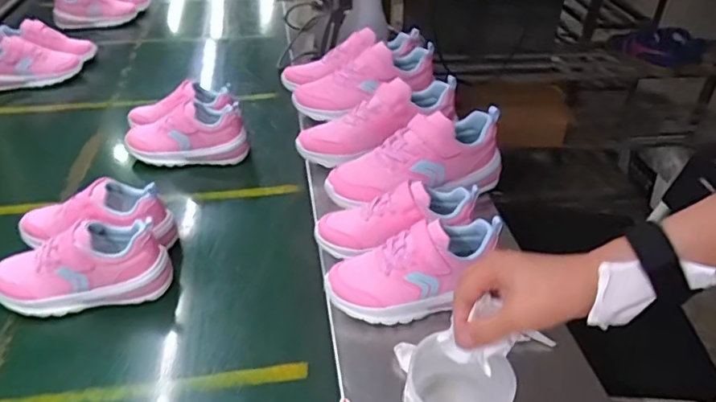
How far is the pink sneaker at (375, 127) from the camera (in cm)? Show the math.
Edges: (298, 152), (456, 83)
Physical size across the line of sight ≈ 27.8 cm
Size in the image = sqrt((456 - 298)^2 + (152 - 83)^2) = 172 px
Focal length ≈ 550 px
Depth = focal length * physical size / size in the image = 550 * 27.8 / 172 = 88.9 cm
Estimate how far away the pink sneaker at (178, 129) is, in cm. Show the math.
Edges: (123, 138), (247, 135)
Physical size across the line of sight ≈ 21.3 cm
Size in the image = sqrt((247 - 123)^2 + (138 - 135)^2) = 124 px
Depth = focal length * physical size / size in the image = 550 * 21.3 / 124 = 94.5 cm
